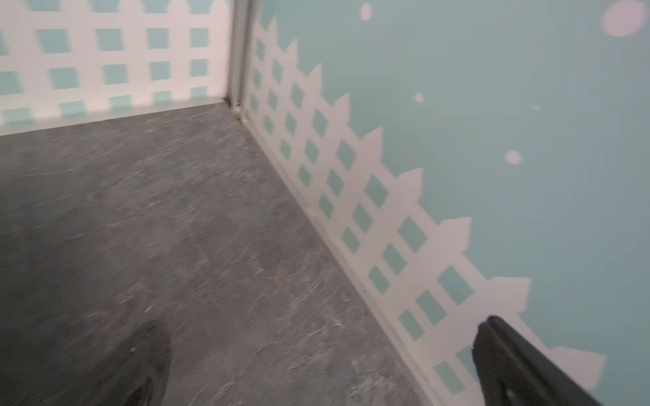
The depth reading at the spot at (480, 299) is 313mm.
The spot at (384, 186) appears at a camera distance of 364mm.
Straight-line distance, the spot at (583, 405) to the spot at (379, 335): 333mm.
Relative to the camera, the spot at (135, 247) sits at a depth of 356mm.
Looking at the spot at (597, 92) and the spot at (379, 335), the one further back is the spot at (379, 335).
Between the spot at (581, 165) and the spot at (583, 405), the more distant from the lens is the spot at (581, 165).
